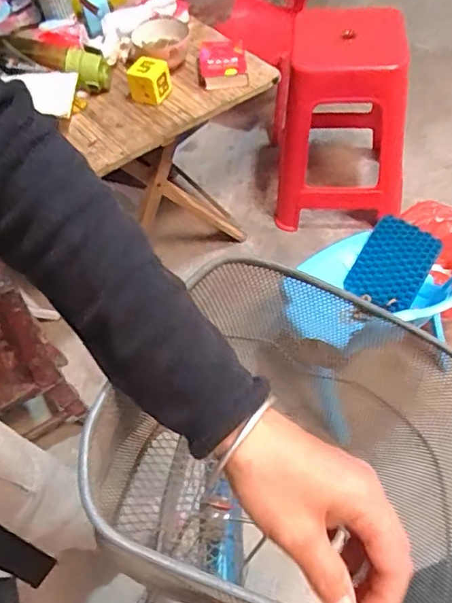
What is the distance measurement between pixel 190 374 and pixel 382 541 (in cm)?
13.1

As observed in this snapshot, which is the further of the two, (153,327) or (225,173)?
(225,173)

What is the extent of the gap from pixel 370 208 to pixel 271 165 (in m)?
0.336

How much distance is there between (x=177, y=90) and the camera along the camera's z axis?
122.7cm

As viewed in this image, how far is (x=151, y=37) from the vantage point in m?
1.283

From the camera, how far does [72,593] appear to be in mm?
1002

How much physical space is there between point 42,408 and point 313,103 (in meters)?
1.065

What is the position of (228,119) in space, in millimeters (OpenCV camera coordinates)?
(15, -656, 1986)

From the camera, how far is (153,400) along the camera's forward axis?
0.934 ft

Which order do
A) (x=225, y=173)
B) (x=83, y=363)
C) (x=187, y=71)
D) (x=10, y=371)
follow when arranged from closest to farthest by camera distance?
(x=10, y=371) < (x=187, y=71) < (x=83, y=363) < (x=225, y=173)

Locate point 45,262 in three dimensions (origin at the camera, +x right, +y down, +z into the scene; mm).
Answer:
(-95, -20, 290)

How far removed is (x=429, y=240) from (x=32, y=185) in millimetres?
1090

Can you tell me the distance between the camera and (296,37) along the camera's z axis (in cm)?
142.3

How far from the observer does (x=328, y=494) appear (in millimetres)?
251

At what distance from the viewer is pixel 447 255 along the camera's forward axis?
4.464 feet

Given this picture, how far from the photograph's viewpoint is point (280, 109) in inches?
71.33

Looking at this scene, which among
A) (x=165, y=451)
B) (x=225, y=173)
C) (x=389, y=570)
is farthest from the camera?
(x=225, y=173)

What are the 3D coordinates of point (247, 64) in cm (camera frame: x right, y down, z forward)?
(5.2, -52.5, 123.3)

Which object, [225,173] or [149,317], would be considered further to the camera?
[225,173]

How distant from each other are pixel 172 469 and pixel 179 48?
3.434 ft

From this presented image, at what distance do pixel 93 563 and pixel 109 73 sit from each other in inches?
40.15

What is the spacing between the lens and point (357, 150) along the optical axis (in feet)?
5.930

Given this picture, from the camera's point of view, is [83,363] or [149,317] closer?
[149,317]
